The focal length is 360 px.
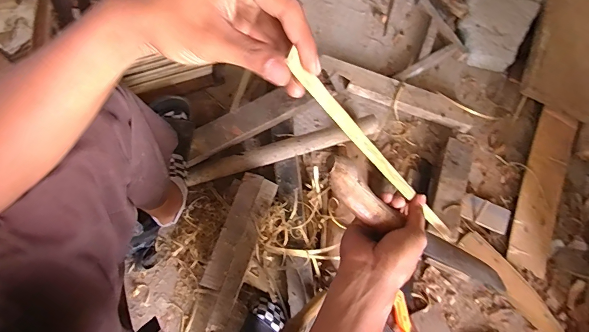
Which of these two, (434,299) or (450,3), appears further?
(450,3)

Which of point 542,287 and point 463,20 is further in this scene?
point 463,20

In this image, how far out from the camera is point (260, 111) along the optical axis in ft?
2.712

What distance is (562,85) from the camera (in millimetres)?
982

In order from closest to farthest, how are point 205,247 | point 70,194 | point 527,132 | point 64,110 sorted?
point 64,110 < point 70,194 < point 205,247 < point 527,132

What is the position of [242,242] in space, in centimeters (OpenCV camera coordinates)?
(-11.1, 15.6, 74.5)

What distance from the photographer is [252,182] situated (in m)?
0.781

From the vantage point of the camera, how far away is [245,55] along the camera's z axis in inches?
9.25

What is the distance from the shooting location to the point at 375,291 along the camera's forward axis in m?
0.378

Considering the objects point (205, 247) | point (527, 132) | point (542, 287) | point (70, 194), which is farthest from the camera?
point (527, 132)

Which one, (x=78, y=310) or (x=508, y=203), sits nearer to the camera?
(x=78, y=310)

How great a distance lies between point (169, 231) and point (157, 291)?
0.427ft

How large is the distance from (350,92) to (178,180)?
0.495 metres

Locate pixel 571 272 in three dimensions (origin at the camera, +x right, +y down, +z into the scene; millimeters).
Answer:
(622, 242, 920)

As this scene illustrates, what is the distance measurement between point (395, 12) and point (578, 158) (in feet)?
1.941

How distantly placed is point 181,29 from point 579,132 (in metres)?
1.101

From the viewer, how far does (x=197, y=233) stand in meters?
0.794

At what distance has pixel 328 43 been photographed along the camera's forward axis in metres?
1.009

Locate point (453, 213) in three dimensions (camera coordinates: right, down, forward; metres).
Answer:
(0.347, 0.105, 0.866)

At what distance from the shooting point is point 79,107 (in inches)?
10.54

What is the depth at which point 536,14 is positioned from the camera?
1.037 m

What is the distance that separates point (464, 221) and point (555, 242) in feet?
0.741

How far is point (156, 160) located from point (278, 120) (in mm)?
370
